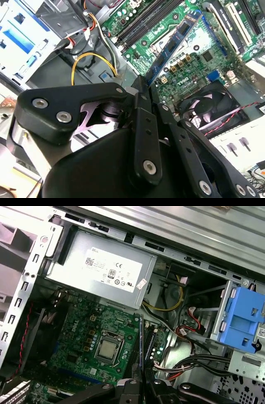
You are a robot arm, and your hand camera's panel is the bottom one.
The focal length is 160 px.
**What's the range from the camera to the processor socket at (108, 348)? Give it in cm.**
35.2 cm

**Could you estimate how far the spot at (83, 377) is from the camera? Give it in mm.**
346 mm

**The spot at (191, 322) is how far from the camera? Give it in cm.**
37.6 cm

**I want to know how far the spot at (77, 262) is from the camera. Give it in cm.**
22.1 cm

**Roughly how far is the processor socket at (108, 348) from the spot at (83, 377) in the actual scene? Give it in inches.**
3.2 in

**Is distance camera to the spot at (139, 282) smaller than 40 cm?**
Yep

